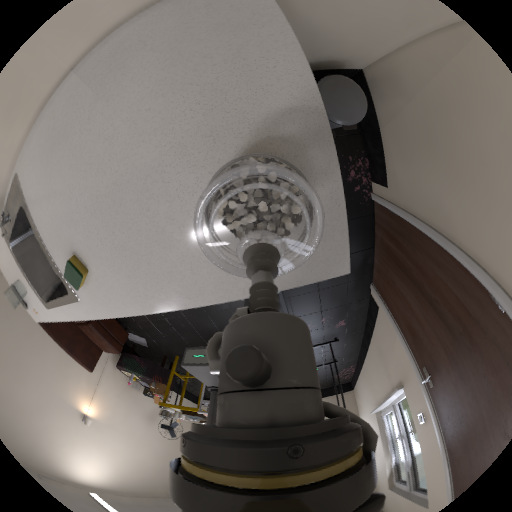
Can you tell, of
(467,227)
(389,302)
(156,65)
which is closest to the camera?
(156,65)

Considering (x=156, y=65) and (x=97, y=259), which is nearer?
(x=156, y=65)

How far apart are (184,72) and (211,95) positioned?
6.3 cm

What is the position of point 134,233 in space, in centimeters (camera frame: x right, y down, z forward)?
(-22.8, -4.2, 30.5)

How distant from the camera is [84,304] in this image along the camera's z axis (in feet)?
1.45

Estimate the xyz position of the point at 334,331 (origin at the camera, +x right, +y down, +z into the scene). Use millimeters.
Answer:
(876, 843, 1880)

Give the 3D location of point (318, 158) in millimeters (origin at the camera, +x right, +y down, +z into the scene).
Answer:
(89, -139, 236)

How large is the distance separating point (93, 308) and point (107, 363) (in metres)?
2.52

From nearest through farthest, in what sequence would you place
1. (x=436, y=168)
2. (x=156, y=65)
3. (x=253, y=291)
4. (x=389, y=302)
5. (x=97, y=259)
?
(x=253, y=291) < (x=156, y=65) < (x=97, y=259) < (x=436, y=168) < (x=389, y=302)

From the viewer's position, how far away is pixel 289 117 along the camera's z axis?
20.7 cm

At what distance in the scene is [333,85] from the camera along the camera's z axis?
19.92 inches

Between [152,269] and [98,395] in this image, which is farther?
[98,395]

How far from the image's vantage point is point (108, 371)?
177.6 centimetres

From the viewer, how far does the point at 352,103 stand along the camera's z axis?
53.5cm

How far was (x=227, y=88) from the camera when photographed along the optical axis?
0.18 metres

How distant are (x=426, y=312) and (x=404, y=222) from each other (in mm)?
520

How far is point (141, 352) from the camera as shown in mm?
2400

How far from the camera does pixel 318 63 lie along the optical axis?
504 millimetres

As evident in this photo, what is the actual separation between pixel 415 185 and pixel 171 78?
99.1 cm

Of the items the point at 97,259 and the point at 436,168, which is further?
the point at 436,168

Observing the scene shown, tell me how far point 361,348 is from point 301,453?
2.77 metres

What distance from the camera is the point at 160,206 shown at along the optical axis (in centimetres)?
27.8

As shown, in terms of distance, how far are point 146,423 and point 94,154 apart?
12.195 feet
